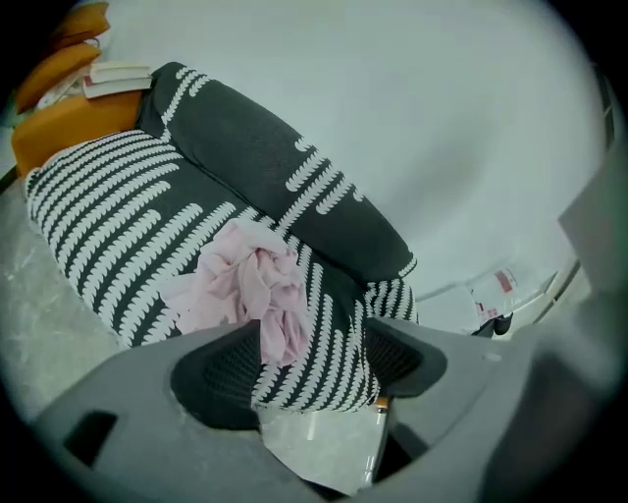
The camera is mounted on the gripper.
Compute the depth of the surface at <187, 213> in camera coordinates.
About 34.2 cm.
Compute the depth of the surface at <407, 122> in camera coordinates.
About 35.0 cm.
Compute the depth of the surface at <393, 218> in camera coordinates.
About 59.0 cm.
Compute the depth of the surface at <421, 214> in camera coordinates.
About 55.3 cm.
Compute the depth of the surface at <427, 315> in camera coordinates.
About 83.9 cm.
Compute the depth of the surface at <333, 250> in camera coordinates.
About 62.1 cm.
